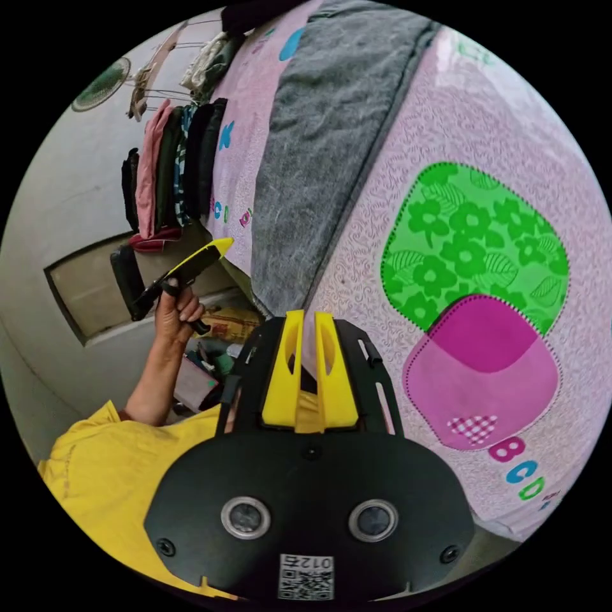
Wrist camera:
Camera distance of the spot at pixel x=368, y=276, in m? Leave out the unit. -> 0.152
i need the depth for the spot at pixel x=405, y=304
[m] Leave out the unit. -> 0.136
Find the distance between the spot at pixel x=354, y=261 and the camera. [m] Leave out the unit. -> 0.157
I want to know how far the spot at pixel x=250, y=158 is from the camera. [m] Leave out the unit. -> 0.244
Which sits in front relative to the camera, the spot at pixel x=240, y=243 or the spot at pixel x=306, y=448? -> spot at pixel x=306, y=448
What's the camera depth reading for the spot at pixel x=401, y=369, in m? Leave out the unit. -> 0.155
